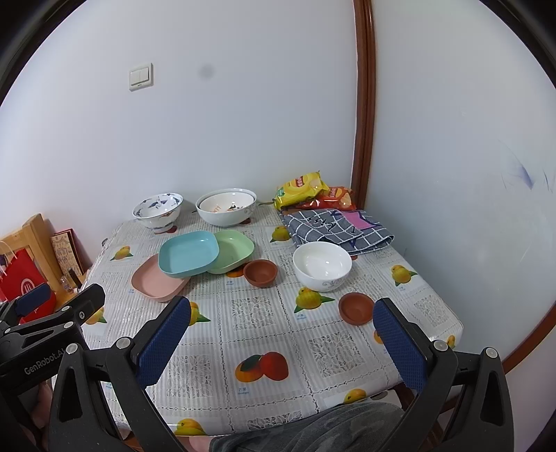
**i want the yellow crisp packet at column 308, row 185 where the grey checked cloth at column 354, row 231 is. how far left/right, up/down and forward/back in camera terms?
Options: 117mm right, 149mm up and 104mm back | 117mm left, 149mm down and 104mm back | 117mm left, 149mm up and 104mm back | 117mm right, 149mm down and 104mm back**
117mm right, 149mm down and 104mm back

**On screen, must the white ceramic bowl at column 321, row 264 move down or up to reach the yellow crisp packet?
Options: down | up**
up

